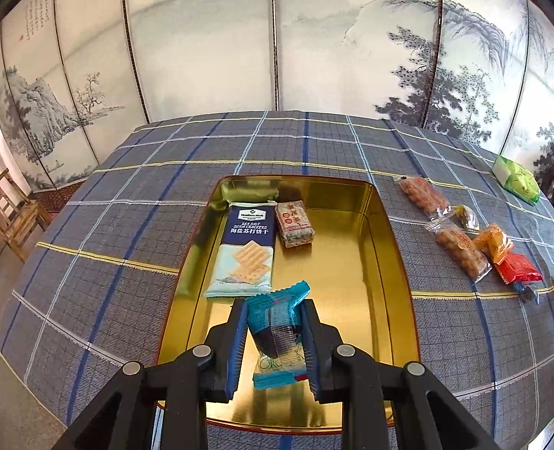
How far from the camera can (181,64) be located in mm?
608

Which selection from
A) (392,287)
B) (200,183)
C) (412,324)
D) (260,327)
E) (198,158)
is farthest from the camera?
(198,158)

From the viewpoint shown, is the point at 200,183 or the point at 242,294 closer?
the point at 242,294

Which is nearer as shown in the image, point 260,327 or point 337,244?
point 260,327

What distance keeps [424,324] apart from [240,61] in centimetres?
78.3

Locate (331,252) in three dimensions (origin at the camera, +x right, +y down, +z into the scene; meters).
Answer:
(0.057, 0.029, 0.244)

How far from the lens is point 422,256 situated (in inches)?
9.36

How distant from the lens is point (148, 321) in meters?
0.189

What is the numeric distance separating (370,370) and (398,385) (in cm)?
1.2

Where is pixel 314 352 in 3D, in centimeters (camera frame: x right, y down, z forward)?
(1.4, 4.5, 7.4)

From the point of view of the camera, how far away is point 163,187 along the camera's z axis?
34.4cm

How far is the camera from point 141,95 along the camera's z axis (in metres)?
0.683

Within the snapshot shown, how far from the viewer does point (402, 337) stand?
149 mm

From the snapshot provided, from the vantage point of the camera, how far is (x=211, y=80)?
0.653 metres

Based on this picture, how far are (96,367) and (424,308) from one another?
13.13 inches

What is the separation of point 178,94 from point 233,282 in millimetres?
772

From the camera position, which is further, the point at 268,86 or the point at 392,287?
the point at 268,86

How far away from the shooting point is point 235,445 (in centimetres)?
11.5

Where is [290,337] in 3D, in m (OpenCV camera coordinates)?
(0.007, 0.054, 0.103)

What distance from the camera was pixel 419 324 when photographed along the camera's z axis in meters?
0.180

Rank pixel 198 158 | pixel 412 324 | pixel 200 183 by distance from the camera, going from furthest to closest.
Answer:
pixel 198 158 → pixel 200 183 → pixel 412 324

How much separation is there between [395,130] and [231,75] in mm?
516

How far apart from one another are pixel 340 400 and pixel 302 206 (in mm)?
216
